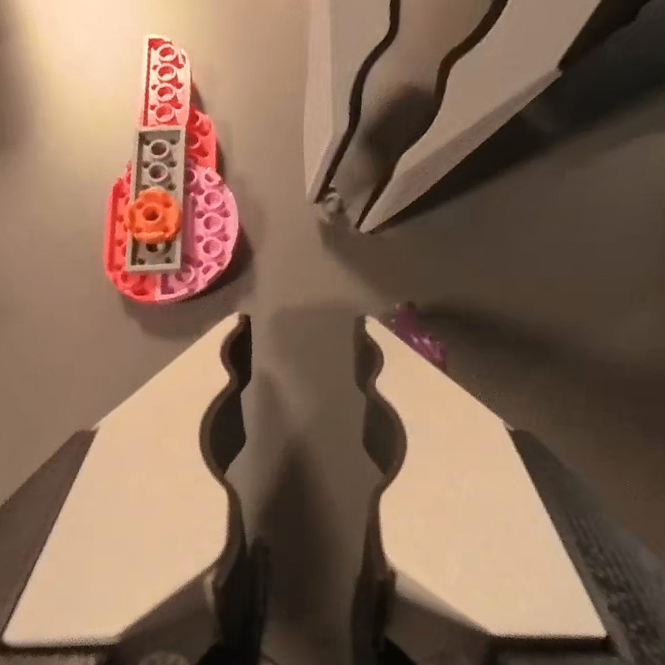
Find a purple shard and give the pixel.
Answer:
(419, 335)

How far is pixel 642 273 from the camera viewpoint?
0.176m

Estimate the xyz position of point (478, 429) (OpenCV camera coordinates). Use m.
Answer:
(0.025, 0.017, 0.095)

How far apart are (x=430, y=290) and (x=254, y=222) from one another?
0.195 feet

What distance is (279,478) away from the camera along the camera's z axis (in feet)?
0.484

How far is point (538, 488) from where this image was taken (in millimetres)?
83

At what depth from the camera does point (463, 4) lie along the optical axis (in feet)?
0.692

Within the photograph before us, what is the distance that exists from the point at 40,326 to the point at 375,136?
123 mm

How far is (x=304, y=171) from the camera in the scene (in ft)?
0.601

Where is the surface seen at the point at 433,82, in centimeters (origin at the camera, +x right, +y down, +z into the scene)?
(3.4, -8.5, 19.8)

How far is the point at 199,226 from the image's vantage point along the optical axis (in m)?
0.166

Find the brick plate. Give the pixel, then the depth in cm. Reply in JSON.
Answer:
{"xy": [170, 221], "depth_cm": 15.9}

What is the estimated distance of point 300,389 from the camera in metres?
0.157

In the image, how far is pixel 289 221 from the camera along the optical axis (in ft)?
0.579
